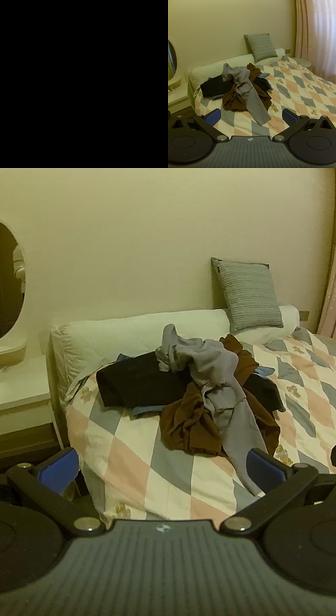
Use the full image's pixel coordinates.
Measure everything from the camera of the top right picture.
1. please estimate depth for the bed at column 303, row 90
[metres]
0.875 m
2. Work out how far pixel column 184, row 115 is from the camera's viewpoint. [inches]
39.8 in
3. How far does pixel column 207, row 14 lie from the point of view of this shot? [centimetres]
84.8 cm
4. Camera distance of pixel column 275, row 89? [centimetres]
87.4 cm
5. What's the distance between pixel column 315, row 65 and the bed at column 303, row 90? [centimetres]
115.9 cm
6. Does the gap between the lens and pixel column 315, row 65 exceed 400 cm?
no
